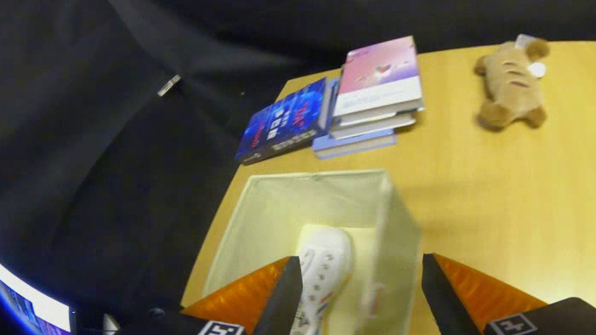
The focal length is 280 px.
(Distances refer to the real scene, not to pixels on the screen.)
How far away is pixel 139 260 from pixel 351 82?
89.4 centimetres

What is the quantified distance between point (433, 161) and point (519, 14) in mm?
506

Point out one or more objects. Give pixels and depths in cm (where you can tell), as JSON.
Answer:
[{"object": "open cream fabric storage box", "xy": [397, 234], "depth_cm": 26.9}, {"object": "brown plush toy", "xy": [512, 82], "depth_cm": 34.5}, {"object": "lit screen", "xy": [33, 307]}, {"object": "dark blue book", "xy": [285, 122], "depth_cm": 61.9}, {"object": "wooden table", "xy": [533, 183], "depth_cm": 30.1}]

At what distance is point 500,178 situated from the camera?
0.341 m

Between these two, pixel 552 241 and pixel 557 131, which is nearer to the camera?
pixel 552 241

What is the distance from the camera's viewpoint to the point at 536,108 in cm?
32.4

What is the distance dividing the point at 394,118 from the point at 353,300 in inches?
13.73

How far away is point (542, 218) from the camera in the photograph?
0.269m

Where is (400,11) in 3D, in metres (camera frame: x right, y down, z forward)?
(0.228, -0.439, 0.547)

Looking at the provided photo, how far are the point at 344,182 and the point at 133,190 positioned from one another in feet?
2.577

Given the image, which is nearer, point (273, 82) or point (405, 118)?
point (405, 118)

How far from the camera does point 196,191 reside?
93.5 centimetres

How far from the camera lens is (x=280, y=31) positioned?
2.341 feet

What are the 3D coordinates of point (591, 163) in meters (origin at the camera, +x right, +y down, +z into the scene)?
(0.434, 0.004, 0.245)

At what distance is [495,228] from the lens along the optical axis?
0.306 m

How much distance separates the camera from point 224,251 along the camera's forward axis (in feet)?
1.061

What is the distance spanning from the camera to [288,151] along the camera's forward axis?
64.5 cm

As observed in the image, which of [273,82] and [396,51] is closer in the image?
[396,51]
